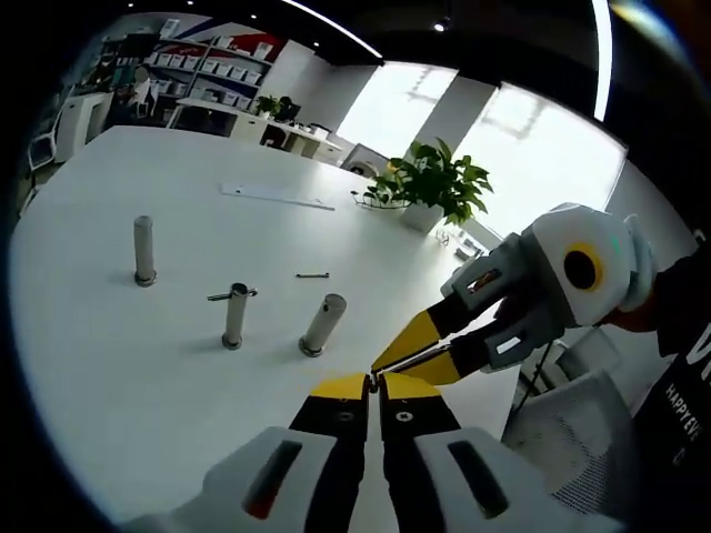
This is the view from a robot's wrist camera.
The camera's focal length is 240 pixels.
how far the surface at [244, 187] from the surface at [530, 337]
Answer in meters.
0.528
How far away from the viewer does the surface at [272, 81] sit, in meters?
3.430
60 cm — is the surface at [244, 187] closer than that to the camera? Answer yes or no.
yes
